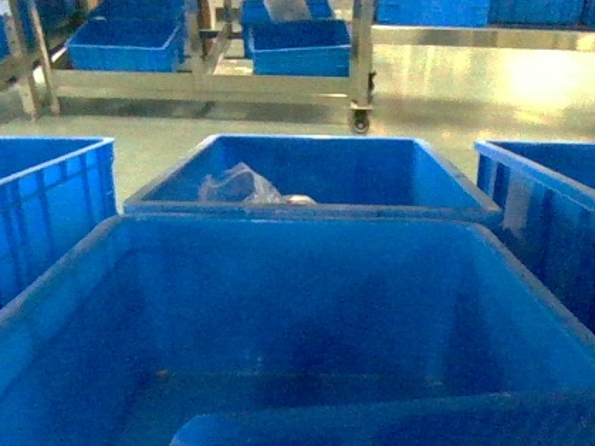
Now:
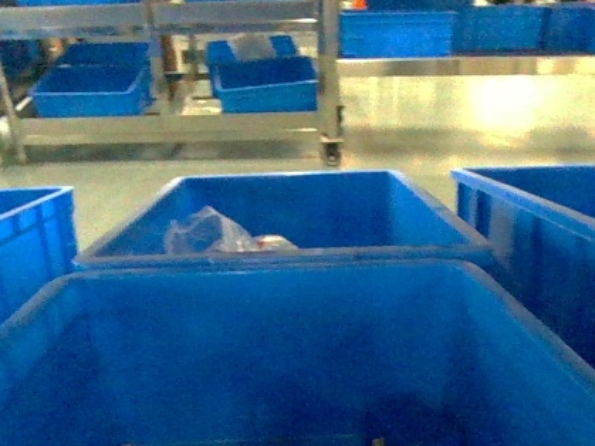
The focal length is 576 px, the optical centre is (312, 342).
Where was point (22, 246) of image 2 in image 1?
[67, 191]
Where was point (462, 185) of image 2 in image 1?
[483, 157]
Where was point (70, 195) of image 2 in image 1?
[111, 146]
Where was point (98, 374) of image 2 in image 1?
[141, 305]
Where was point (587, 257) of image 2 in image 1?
[589, 227]
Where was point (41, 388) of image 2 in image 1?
[98, 309]
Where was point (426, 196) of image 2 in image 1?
[447, 164]
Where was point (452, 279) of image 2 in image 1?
[462, 237]
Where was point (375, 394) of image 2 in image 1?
[386, 339]
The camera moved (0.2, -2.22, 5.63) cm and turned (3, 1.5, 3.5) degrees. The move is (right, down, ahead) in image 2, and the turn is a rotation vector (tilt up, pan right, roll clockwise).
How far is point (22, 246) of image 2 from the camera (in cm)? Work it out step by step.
In image 1: (67, 191)
Lens distortion: small
With the camera's turn undone = (67, 191) rotated by (-3, -1.5, -3.5) degrees = (44, 237)
Shift in x = 44 − 22 = 22 px
Pixels from centre = 44 − 312 = -268 px
Depth = (focal length × move right − pixels from centre × move ahead) ÷ shift = (576 × 0.2 − (-268) × 5.63) ÷ 22 = (115.2 − (-1508.84)) ÷ 22 = 1624.04 ÷ 22 = 73.8 cm
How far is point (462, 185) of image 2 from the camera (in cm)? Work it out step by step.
In image 1: (483, 157)
Lens distortion: small
With the camera's turn undone = (483, 157) rotated by (-3, -1.5, -3.5) degrees = (454, 182)
Shift in x = 454 − 462 = -8 px, too small to triangulate
Depth by eye ≈ 86.6 cm
